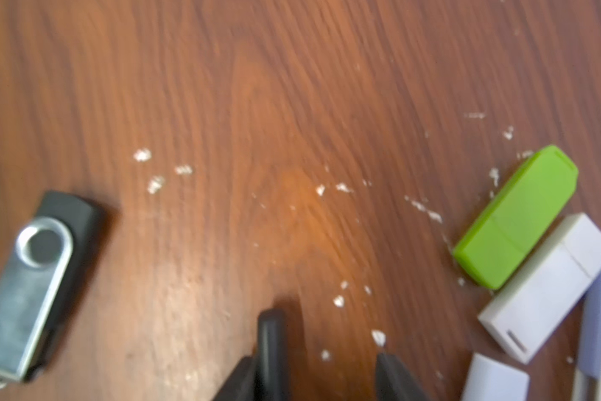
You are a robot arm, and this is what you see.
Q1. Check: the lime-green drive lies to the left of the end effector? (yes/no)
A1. no

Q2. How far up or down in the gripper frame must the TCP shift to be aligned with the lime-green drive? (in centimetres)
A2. up 4.0

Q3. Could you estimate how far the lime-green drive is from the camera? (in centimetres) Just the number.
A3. 10.5

